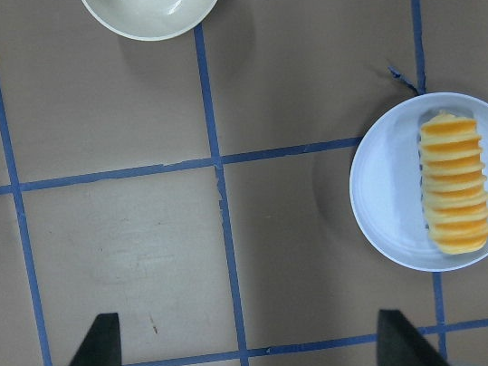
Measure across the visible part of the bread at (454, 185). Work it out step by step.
Actual size ≈ 15.1 cm
Edge pixels: (450, 114), (459, 253)
Size in the image = √((459 - 450)² + (253 - 114)²) = 139 px
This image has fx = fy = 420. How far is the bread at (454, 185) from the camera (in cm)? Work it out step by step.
Depth = focal length × actual size / size in the image = 420 × 15.1 / 139 = 45.6 cm
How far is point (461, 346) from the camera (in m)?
0.510
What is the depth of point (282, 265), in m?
0.502
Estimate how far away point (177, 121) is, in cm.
48.5
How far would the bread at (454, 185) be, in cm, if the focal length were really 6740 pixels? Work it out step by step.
Depth = focal length × actual size / size in the image = 6740 × 15.1 / 139 = 732.2 cm
